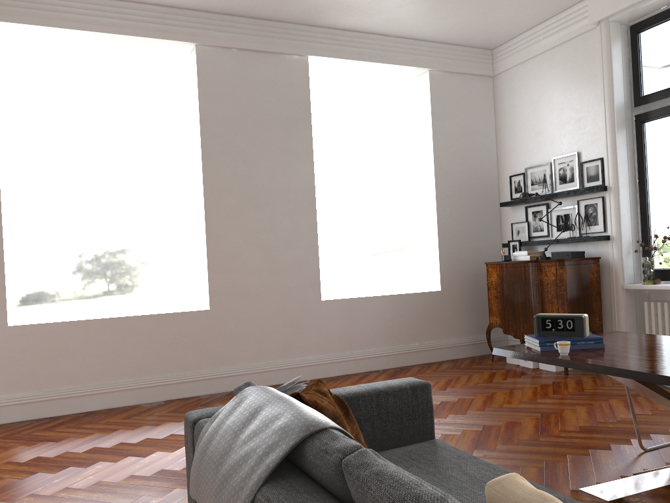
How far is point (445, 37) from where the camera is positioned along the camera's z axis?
7.16 m

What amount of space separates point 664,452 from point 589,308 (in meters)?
2.71

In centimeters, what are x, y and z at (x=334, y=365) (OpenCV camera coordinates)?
(0, 116, 664)

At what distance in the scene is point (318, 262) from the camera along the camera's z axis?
660cm

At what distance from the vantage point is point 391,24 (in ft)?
21.9

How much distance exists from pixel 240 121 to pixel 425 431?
4.33m

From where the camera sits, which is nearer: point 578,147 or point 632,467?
point 632,467

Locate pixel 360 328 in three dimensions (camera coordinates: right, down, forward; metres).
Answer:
(0.30, 0.75, 6.81)

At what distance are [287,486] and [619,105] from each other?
5859mm

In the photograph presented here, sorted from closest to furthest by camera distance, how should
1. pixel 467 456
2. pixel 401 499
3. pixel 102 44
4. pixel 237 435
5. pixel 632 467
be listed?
1. pixel 401 499
2. pixel 237 435
3. pixel 467 456
4. pixel 632 467
5. pixel 102 44

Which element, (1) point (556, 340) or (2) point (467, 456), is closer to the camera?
(2) point (467, 456)

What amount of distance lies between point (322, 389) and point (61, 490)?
198 cm

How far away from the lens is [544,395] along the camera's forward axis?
5.20 m

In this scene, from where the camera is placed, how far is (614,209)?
20.0 feet

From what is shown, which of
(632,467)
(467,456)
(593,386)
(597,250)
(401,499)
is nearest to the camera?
(401,499)

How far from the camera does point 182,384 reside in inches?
233

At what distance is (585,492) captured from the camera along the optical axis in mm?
3070

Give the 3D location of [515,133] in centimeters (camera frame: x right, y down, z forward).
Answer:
(230, -166, 739)

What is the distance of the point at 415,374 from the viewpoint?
21.3 feet

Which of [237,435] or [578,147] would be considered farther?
[578,147]

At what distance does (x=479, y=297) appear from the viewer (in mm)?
7535

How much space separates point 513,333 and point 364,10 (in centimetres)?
393

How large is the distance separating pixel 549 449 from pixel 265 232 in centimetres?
370
